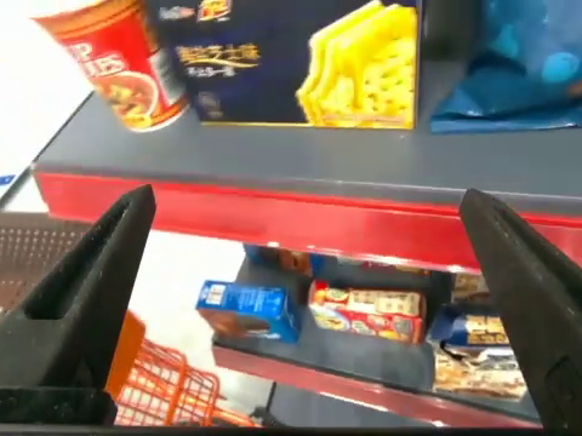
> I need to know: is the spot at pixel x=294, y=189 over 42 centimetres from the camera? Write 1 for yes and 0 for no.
0
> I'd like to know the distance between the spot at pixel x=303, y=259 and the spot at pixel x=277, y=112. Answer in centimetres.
40.4 centimetres
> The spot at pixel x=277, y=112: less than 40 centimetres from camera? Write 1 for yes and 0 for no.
1
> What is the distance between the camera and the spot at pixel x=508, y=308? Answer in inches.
4.0 inches
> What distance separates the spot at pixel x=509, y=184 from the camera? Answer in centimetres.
21.8 centimetres
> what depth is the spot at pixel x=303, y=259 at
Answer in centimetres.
65.9 centimetres
